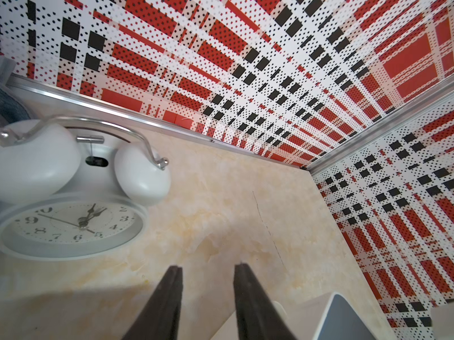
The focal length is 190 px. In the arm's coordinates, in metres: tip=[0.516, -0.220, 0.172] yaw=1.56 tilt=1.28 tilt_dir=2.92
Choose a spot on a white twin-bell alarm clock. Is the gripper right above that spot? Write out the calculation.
White twin-bell alarm clock: at (74, 182)
Spot straight below the gripper: (118, 316)
Error right in the picture ~ -0.075 m
Error up in the picture ~ 0.049 m
Picture right, in the arm's axes = (cos(yaw), sin(yaw)) = (cos(1.56), sin(1.56)) = (0.011, 1.000)
Picture up, in the arm's axes = (-sin(yaw), cos(yaw)) = (-1.000, 0.011)
Move = error right * picture right + error up * picture up = -0.075 * (0.011, 1.000) + 0.049 * (-1.000, 0.011) = (-0.050, -0.074) m
New position = tip + move = (0.516, -0.220) + (-0.050, -0.074) = (0.466, -0.294) m
Distance to move = sqrt((-0.050)**2 + (-0.074)**2) = 0.089 m
Lined up (within 0.02 m)? 0.089 >= 0.02, so no
